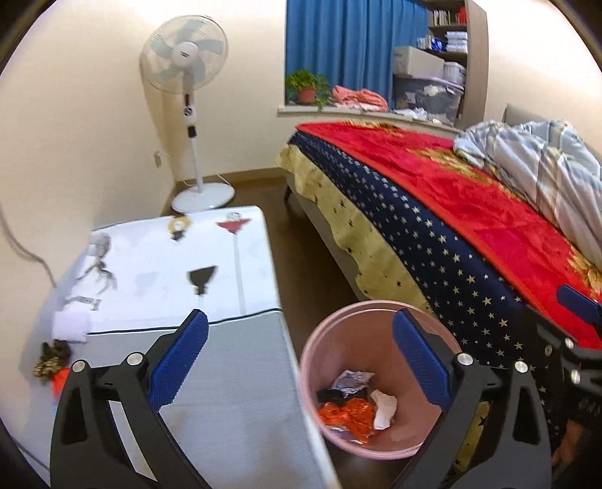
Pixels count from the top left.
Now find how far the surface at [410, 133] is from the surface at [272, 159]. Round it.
37 inches
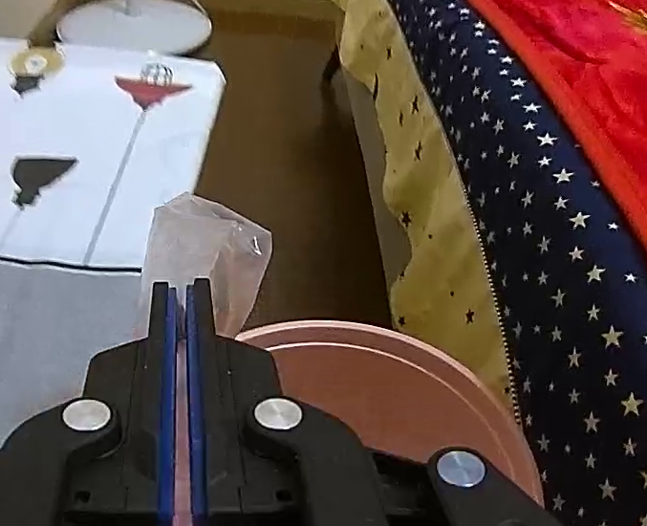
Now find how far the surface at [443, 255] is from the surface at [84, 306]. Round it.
11 inches
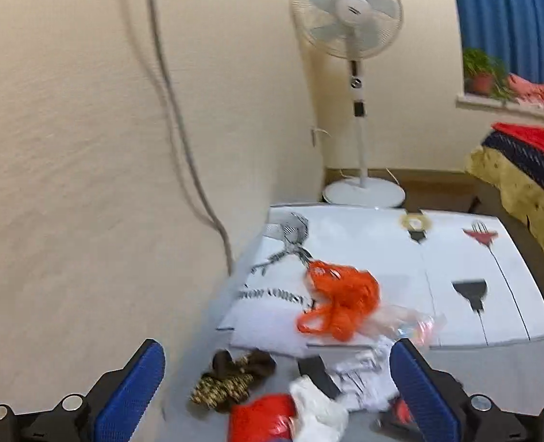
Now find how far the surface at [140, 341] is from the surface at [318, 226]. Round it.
16 inches
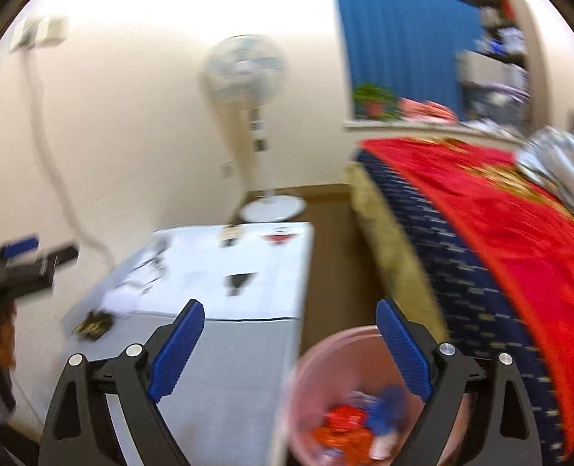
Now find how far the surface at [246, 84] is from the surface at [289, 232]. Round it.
36 inches
